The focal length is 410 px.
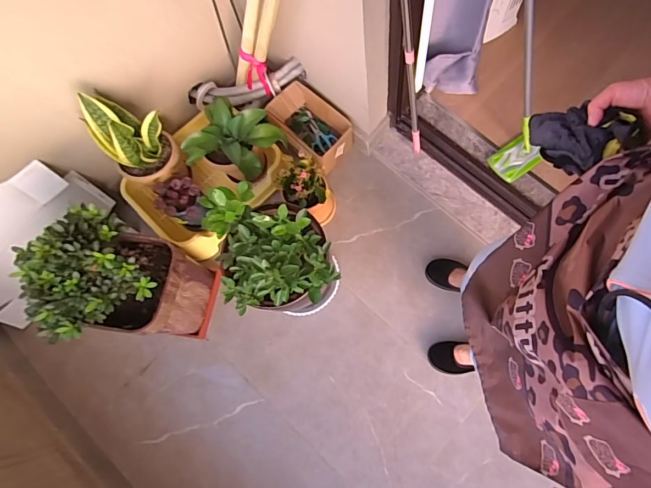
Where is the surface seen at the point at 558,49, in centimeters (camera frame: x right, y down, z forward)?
(77.6, -64.5, 125.5)

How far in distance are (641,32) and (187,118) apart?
1.583m

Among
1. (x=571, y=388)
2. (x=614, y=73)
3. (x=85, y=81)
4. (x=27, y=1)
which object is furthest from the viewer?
(x=614, y=73)

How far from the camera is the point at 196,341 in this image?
124.5 cm

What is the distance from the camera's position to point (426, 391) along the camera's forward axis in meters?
1.136

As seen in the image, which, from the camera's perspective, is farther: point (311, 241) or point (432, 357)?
point (432, 357)

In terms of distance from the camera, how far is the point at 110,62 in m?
1.044

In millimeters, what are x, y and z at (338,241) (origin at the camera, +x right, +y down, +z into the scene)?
(47, -6, 1246)

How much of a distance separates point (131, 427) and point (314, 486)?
52.4 centimetres

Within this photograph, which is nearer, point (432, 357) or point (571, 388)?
point (571, 388)

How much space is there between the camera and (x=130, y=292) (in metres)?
0.912

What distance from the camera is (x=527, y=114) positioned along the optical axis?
103.1cm

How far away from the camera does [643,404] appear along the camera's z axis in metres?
0.243

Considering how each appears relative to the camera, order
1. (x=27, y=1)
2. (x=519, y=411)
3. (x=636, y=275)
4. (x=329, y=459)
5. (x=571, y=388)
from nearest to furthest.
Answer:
(x=636, y=275) < (x=571, y=388) < (x=519, y=411) < (x=27, y=1) < (x=329, y=459)

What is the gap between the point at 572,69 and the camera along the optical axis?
1257 millimetres

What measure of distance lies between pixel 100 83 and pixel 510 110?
1103 mm

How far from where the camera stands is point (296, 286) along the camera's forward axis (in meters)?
0.877

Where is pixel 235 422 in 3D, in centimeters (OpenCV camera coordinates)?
(-23.6, 48.9, 117.6)

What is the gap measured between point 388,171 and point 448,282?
15.47 inches

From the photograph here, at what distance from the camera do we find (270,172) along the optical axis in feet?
4.049

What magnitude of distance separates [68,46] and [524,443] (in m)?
1.155

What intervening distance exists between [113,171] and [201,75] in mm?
362

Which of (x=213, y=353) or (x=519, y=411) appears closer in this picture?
(x=519, y=411)
